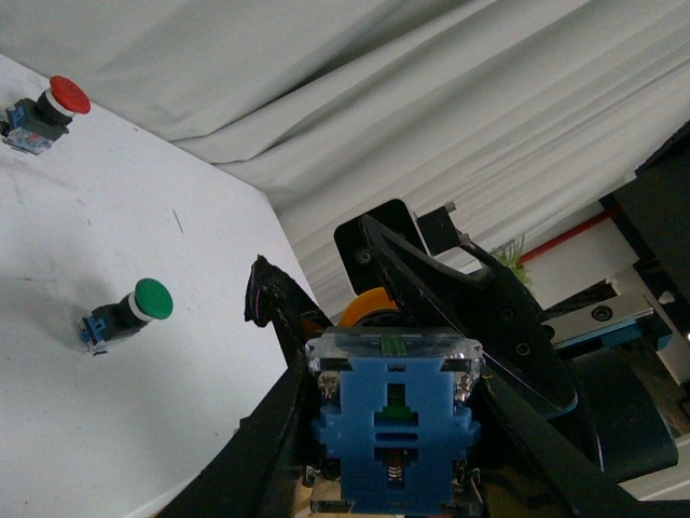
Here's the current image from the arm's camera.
Q1. Estimate how far from the lens the red-capped button at column 45, row 109 is. Roughly is fine. Tell me briefly.
A1. Around 385 millimeters.

Q2. what is distance of point column 455, row 178 to the camera
Roughly is fine. Tell me briefly.
A2. About 1158 millimeters.

Q3. Find the depth of the green button at column 132, row 313. Roughly is fine. Tell me briefly.
A3. Around 347 millimeters.

Q4. If you measured from the camera, would the orange-yellow cap at column 364, row 309 or point column 603, row 100 be closer? Answer in a sentence.
A4. The orange-yellow cap at column 364, row 309 is closer to the camera.

Q5. How far does point column 648, row 19 lie from the point of view of this shot? Roughly is fine. Tell me briefly.
A5. 843 millimeters, roughly.

Q6. Relative to point column 415, row 243, how far back does point column 578, row 38 sit? Roughly is fine. Answer in a sentence.
A6. I'd say 584 millimeters.

